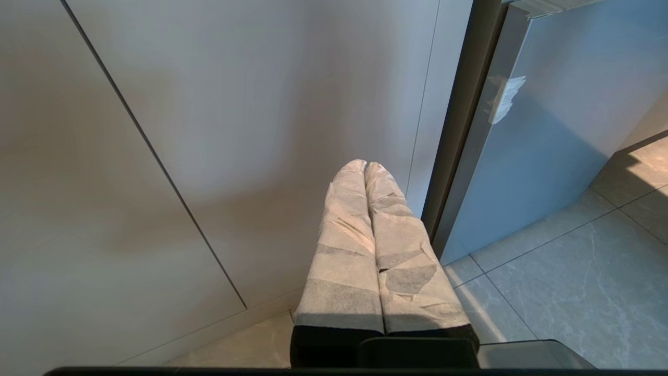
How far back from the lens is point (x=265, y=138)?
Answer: 0.557 m
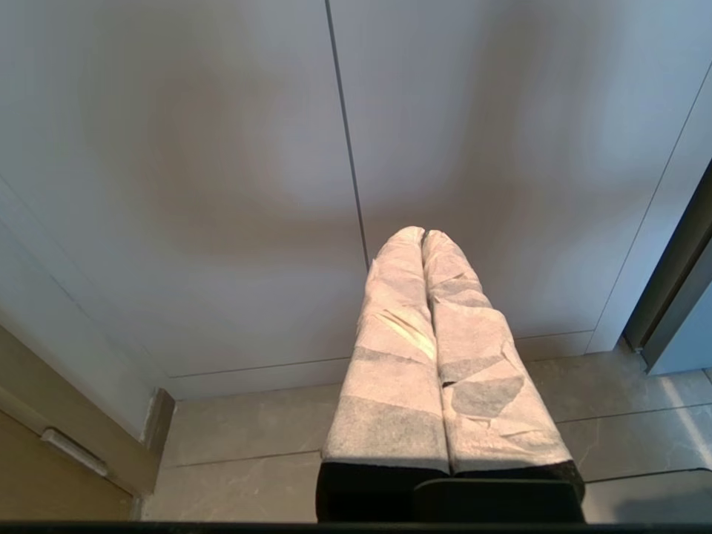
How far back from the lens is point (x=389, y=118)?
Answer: 0.612 m
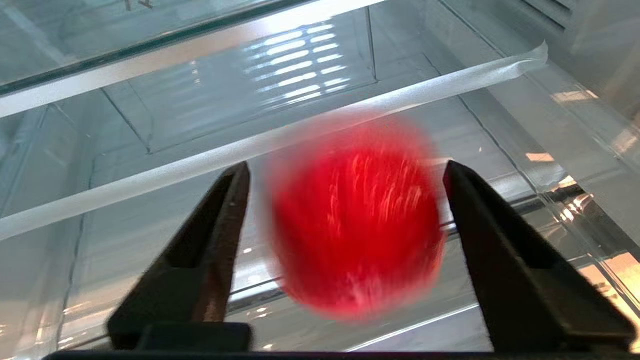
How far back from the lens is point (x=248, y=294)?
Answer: 0.301 m
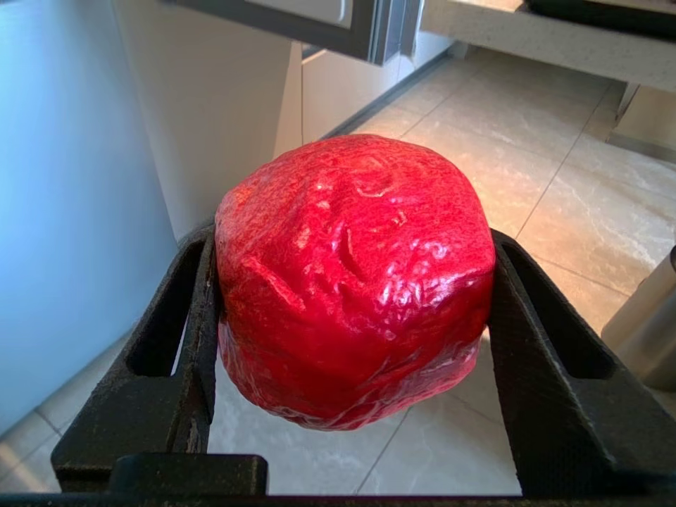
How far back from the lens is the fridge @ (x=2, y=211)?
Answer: 0.765 m
